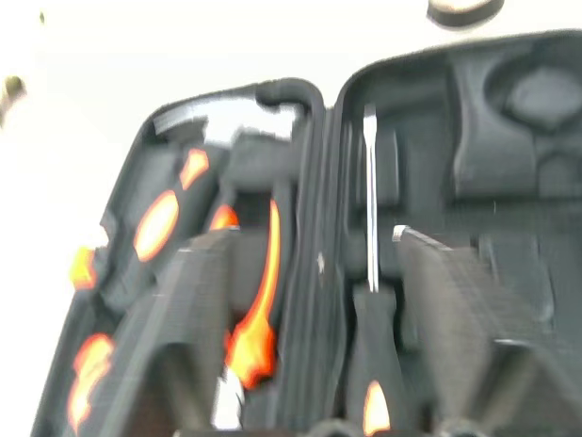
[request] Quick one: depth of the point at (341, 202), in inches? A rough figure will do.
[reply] It's roughly 7 in from the lens.
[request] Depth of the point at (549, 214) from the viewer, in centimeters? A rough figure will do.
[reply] Maybe 17 cm.
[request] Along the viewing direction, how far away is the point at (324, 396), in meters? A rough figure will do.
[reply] 0.15 m, roughly.
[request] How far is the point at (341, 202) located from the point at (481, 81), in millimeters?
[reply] Around 98 mm.
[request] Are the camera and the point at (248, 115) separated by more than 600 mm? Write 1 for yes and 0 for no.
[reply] 0
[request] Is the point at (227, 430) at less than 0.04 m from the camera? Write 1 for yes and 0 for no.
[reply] 0
